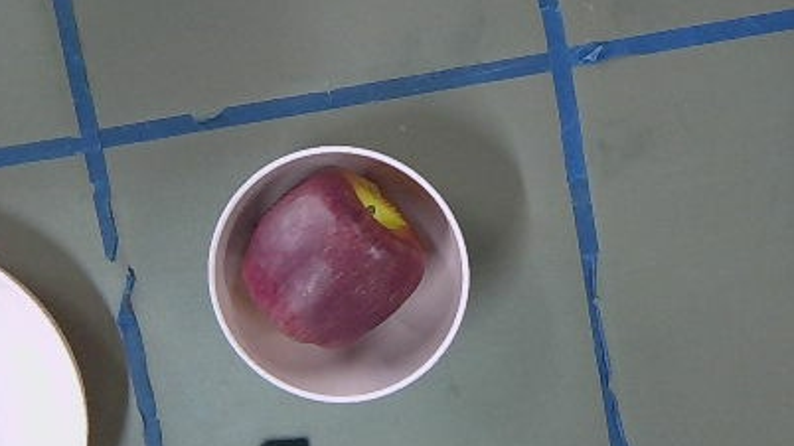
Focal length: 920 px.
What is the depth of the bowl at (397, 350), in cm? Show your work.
Real size ≈ 12.1 cm
Opposite edges: (208, 274), (469, 274)
Size in pixels = 469 - 208 = 261 px
Depth = focal length * real size / size in pixels = 920 * 12.1 / 261 = 42.7 cm
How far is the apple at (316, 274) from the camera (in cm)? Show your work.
Real size ≈ 7.6 cm
Opposite edges: (269, 318), (392, 204)
Size in pixels = sqrt((392 - 269)^2 + (318 - 204)^2) = 168 px
Depth = focal length * real size / size in pixels = 920 * 7.6 / 168 = 41.6 cm
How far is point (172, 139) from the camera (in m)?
0.47
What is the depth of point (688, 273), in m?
0.47
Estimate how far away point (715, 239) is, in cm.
46.7
